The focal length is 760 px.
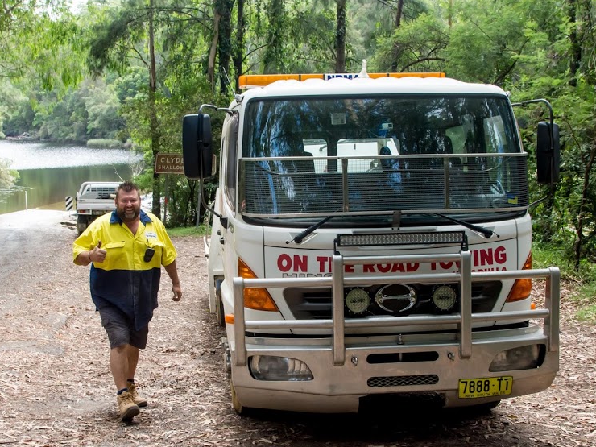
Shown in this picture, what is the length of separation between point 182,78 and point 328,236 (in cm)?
2310

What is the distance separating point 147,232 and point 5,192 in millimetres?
57838

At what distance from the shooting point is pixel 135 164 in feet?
122

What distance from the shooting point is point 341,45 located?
72.0ft

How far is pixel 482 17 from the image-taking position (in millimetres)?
19007

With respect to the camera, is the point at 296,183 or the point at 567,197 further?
the point at 567,197

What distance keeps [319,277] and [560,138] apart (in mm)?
9253

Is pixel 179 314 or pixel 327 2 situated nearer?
pixel 179 314

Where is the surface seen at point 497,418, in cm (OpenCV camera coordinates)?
(151, 148, 589)

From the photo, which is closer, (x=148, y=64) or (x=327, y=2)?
(x=327, y=2)

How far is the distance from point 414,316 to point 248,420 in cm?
176

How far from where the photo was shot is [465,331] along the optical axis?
4.72m

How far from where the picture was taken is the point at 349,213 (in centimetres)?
497

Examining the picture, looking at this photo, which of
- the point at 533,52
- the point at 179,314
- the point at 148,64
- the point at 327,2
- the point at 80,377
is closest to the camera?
the point at 80,377

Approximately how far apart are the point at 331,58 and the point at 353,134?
20.2 m

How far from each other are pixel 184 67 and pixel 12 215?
2474cm

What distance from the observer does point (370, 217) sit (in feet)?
16.5

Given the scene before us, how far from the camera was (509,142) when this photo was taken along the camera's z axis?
552 centimetres

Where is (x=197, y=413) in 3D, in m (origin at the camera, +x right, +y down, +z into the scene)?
(-0.79, 1.49, 5.98)

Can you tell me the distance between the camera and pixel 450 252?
16.1ft

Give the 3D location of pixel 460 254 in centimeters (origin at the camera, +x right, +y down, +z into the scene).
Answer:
(99, 19, 470)

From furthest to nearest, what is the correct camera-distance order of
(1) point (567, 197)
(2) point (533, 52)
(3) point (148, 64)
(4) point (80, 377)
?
(3) point (148, 64) → (2) point (533, 52) → (1) point (567, 197) → (4) point (80, 377)

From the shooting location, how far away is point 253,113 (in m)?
5.39
